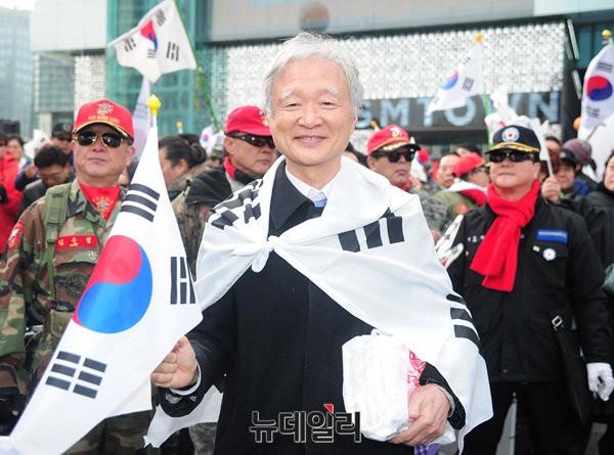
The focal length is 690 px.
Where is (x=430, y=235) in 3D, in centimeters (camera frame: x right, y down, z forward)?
(46, 3, 254)

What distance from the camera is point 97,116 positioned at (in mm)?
4039

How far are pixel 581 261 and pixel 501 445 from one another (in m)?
1.48

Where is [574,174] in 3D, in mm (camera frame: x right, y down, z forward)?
(2956, -588, 7586)

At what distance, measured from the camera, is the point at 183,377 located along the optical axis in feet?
6.86

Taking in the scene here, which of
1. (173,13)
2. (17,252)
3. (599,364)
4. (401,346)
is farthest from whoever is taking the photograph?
(173,13)

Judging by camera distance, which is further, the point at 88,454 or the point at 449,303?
the point at 88,454

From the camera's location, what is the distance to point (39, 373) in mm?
3695

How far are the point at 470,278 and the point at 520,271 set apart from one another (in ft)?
1.10

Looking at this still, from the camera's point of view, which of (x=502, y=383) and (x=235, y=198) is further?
(x=502, y=383)

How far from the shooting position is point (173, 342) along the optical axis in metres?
1.92

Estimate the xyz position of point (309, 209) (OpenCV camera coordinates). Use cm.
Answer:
(1, -7, 245)

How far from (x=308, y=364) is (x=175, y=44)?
7.43m

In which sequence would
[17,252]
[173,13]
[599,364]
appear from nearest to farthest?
[17,252], [599,364], [173,13]

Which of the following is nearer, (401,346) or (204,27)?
(401,346)

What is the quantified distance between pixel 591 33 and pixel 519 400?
25.1m

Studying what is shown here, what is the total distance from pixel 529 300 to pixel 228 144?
235cm

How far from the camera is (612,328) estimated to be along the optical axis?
17.0 feet

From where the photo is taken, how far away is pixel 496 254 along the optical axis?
4469 millimetres

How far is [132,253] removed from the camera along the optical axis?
1908 millimetres

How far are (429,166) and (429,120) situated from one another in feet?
50.1

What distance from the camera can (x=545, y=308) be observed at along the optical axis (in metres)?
4.49

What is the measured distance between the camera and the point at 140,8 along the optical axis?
2464 centimetres
